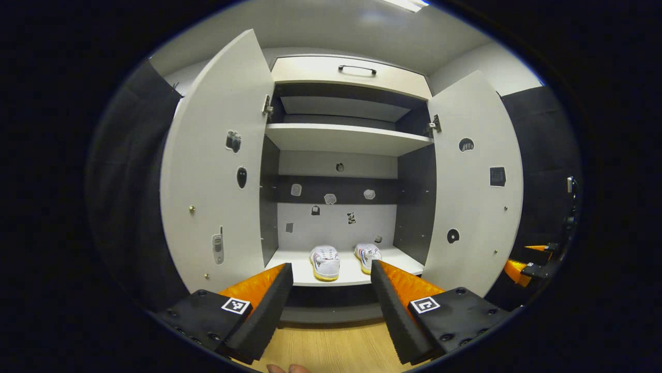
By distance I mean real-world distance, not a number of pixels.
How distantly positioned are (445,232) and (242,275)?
0.485 m

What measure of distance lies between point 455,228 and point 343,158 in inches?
19.31

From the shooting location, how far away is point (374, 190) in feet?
2.154

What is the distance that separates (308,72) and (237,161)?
389mm

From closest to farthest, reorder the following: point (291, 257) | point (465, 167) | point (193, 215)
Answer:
point (193, 215)
point (465, 167)
point (291, 257)

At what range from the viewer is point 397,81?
16.02 inches

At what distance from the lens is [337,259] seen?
42.5cm

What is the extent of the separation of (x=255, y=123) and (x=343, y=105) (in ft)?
1.210

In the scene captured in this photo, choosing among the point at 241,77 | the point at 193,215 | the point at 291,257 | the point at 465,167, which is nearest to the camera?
the point at 193,215

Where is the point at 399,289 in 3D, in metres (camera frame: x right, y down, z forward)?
(0.047, 0.079, 0.086)

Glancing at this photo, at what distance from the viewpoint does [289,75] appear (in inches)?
14.93

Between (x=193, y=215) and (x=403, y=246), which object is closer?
(x=193, y=215)

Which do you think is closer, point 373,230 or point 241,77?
point 241,77

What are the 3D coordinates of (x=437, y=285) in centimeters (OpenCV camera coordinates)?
(30.8, 31.5, 31.9)

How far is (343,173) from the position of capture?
25.49 inches

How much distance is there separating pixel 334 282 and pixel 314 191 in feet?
1.256

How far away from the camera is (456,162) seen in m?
0.320

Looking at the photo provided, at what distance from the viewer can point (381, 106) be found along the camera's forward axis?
516 millimetres

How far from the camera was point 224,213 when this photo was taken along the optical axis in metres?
0.206

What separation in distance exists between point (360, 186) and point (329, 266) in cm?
37.8

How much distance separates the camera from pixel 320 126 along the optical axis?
39.6 centimetres

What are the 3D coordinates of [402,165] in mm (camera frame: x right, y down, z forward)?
(289, -107, 616)

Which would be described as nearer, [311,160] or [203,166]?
[203,166]
